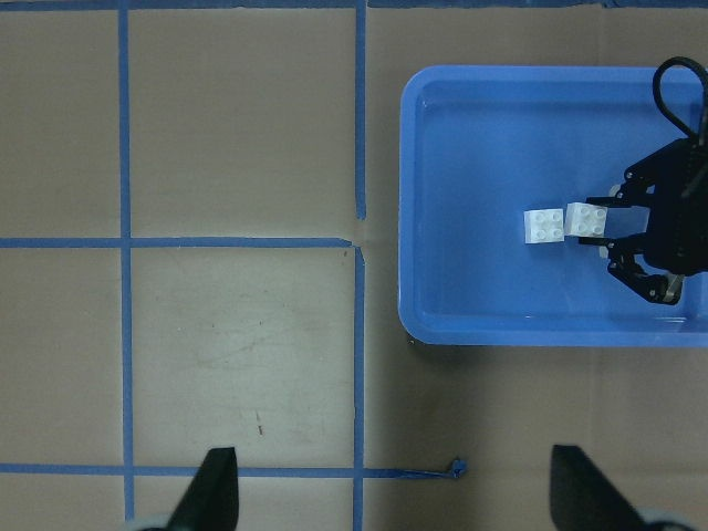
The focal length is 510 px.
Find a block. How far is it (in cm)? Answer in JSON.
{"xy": [542, 224], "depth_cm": 50.1}
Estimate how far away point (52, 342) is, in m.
0.538
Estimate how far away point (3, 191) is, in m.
0.532
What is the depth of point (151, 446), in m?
0.541
